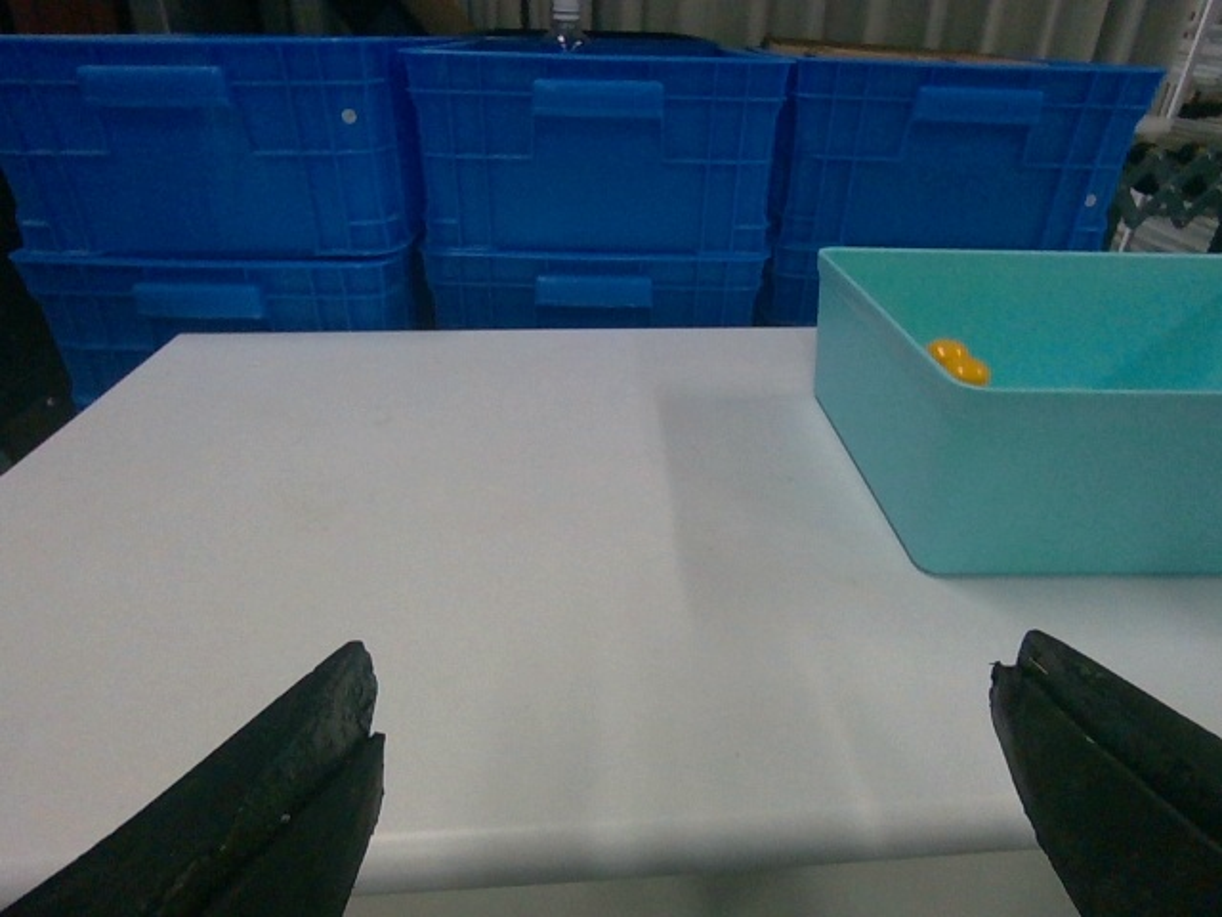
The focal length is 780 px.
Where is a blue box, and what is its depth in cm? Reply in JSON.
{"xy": [621, 144], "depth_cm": 62.8}
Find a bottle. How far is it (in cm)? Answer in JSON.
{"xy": [566, 33], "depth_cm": 85.2}
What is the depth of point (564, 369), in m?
0.581
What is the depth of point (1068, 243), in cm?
70.7
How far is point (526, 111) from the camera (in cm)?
61.3
